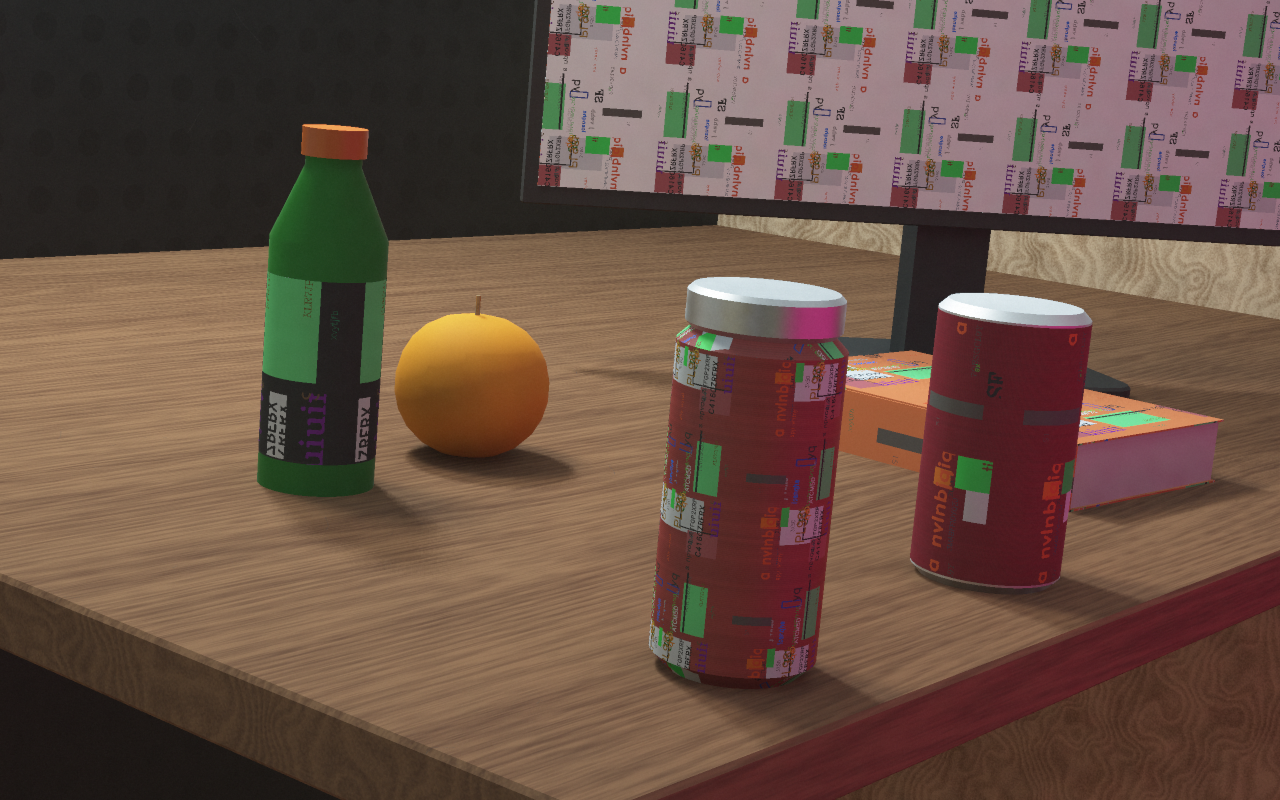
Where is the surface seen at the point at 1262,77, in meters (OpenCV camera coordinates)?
(0.437, -0.227, 1.446)

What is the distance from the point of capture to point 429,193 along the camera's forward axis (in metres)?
1.931

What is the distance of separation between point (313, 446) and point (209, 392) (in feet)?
0.773

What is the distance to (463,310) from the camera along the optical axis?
60.25 inches

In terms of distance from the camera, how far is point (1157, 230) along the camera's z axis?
4.753 ft

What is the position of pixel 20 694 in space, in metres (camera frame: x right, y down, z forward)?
(-0.504, 0.240, 1.674)

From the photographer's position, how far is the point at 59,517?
0.876 metres

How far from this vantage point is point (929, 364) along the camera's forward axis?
1.246 metres

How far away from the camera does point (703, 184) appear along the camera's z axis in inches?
53.22

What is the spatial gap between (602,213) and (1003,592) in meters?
1.294

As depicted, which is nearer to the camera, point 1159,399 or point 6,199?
point 1159,399

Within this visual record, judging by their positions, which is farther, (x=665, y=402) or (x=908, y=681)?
(x=665, y=402)

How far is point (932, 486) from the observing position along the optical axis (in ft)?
2.917

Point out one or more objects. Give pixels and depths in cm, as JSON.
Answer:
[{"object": "can", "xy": [1000, 442], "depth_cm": 86.8}, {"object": "monitor", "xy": [917, 123], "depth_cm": 138.3}]

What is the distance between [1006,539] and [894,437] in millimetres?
250

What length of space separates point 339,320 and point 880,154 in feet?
1.811

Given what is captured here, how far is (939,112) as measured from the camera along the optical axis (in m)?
1.386

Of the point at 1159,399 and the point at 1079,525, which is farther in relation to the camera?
the point at 1159,399
